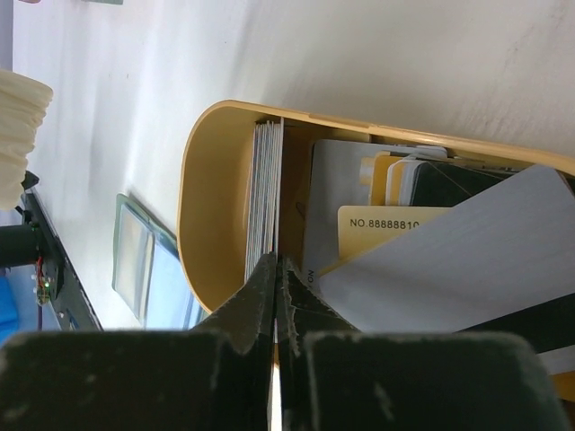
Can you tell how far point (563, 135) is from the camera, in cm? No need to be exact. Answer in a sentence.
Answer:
The depth of point (563, 135) is 12 cm.
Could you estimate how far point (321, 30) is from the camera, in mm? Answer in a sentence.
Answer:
Seen from the camera, point (321, 30) lies at a depth of 184 mm.
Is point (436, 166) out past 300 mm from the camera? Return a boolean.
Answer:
false
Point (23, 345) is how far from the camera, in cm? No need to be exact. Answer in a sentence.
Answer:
Relative to the camera, point (23, 345) sits at a depth of 3 cm.
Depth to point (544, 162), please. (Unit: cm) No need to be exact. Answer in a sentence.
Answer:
The camera is separated from point (544, 162) by 10 cm.
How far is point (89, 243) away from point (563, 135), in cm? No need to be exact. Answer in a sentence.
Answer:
As the crow flies, point (89, 243) to point (563, 135) is 46 cm.
